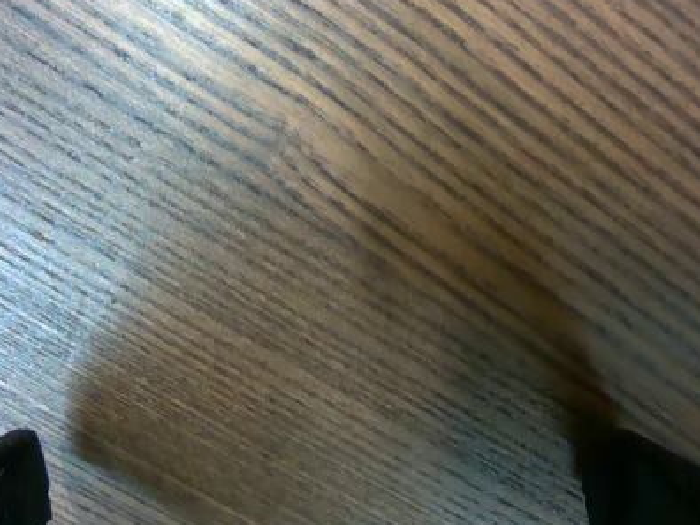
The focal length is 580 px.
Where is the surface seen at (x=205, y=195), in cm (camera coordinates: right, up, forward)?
(-2.3, 1.1, 9.1)

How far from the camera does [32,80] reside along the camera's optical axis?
0.087 metres

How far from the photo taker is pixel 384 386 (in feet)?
0.322

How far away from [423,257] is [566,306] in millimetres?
25

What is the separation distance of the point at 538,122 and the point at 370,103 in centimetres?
2.5

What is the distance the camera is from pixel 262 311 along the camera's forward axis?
0.095 meters

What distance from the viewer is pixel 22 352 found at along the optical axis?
98mm

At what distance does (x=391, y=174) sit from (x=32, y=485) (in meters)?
0.076

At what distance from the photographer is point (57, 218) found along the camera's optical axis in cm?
9.2

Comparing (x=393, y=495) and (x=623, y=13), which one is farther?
(x=393, y=495)

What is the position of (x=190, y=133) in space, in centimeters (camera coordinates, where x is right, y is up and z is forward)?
(-2.5, 2.0, 8.8)

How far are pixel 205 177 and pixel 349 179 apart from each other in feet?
0.074

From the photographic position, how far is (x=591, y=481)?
10.2 centimetres

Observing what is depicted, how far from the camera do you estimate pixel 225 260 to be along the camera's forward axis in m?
0.093

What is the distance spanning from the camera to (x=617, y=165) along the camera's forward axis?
0.290 feet

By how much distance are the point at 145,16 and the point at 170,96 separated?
0.012m

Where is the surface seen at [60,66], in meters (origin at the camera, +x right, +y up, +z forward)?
(-0.045, 0.030, 0.086)

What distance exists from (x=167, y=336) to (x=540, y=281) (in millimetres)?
62

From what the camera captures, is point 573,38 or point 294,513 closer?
point 573,38

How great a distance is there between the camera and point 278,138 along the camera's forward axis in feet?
0.290
